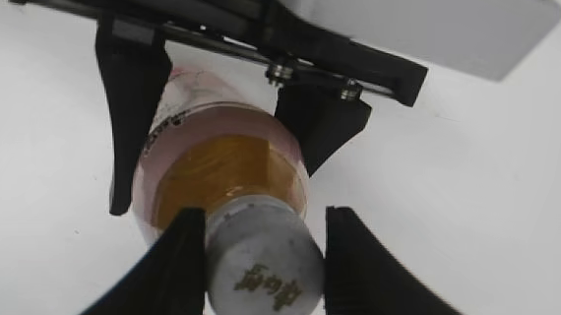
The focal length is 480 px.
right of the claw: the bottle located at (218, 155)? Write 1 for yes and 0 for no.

0

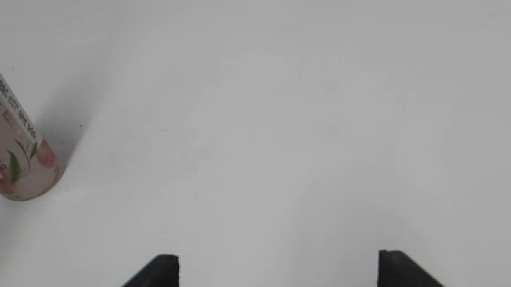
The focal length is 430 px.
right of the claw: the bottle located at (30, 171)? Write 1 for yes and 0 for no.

0

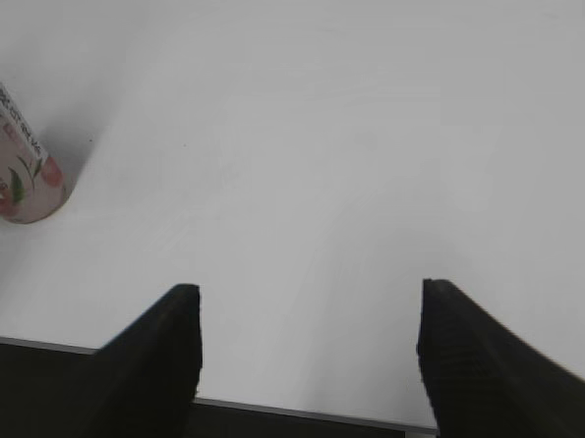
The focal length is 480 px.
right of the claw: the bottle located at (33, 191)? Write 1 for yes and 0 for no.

0

